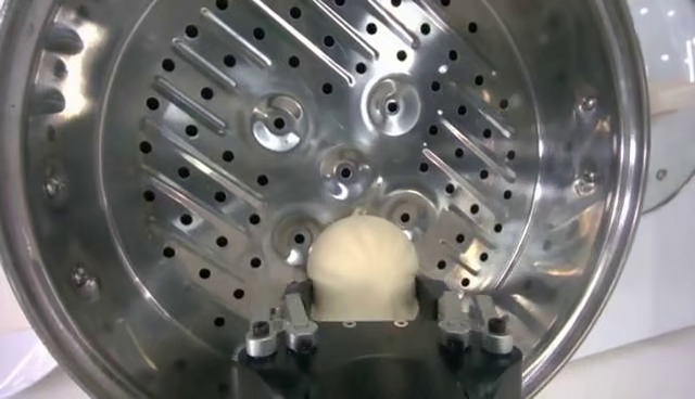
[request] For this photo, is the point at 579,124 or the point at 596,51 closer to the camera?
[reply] The point at 596,51.
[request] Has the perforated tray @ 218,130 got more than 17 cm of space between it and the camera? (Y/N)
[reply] Y.
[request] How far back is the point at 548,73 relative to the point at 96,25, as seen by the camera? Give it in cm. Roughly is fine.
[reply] ~6 cm.
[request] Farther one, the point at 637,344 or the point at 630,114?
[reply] The point at 637,344.
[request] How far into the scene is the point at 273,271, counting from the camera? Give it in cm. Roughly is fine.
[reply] ~23 cm.
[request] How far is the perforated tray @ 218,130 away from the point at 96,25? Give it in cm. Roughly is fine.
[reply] ~7 cm.
